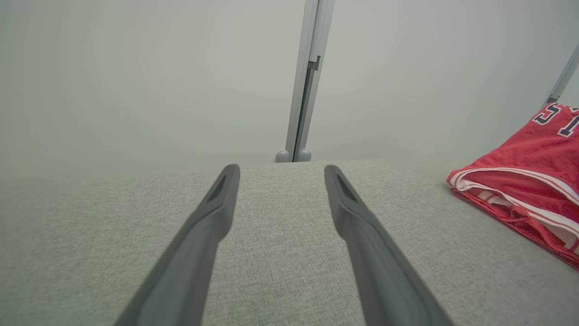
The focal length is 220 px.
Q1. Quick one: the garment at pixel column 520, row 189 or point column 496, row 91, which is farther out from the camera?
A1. point column 496, row 91

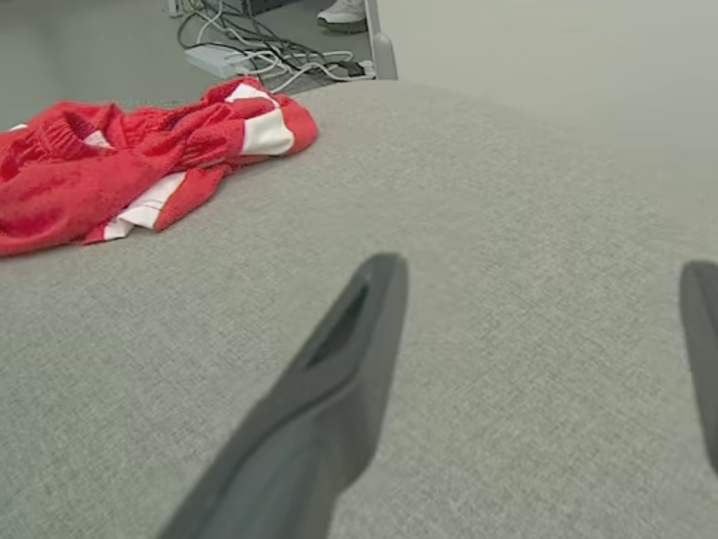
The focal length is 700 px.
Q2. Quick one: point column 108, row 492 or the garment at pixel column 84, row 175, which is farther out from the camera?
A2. the garment at pixel column 84, row 175

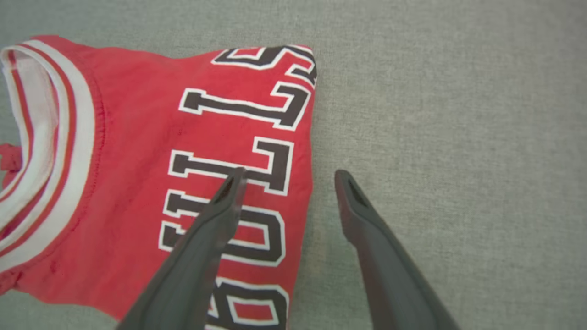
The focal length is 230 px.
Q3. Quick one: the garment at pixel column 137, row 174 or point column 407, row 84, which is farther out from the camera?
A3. point column 407, row 84

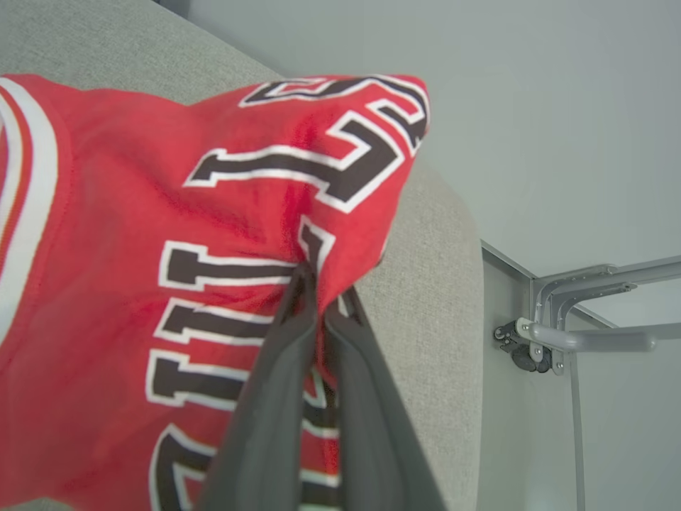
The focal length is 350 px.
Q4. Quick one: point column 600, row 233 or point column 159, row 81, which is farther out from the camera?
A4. point column 600, row 233

